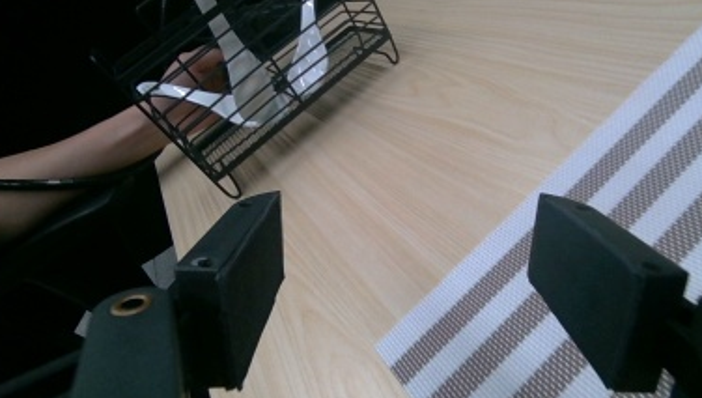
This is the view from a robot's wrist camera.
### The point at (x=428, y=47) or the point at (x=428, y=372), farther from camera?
the point at (x=428, y=47)

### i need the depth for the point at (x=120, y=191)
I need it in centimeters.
45.3 cm

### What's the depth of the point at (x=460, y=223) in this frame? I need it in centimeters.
21.9 cm

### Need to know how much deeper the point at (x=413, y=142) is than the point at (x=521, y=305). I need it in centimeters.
11.5 cm

